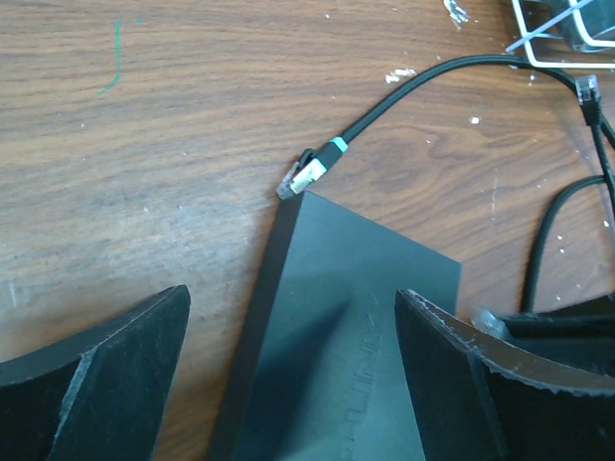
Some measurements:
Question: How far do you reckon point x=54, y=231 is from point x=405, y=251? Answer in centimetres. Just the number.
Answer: 14.6

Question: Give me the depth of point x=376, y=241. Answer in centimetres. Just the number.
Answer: 17.7

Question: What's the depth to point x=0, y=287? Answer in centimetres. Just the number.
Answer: 12.9

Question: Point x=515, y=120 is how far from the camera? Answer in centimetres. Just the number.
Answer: 29.2

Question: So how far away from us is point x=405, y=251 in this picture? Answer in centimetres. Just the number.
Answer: 18.5

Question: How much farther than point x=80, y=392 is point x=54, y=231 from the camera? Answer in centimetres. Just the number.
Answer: 6.0

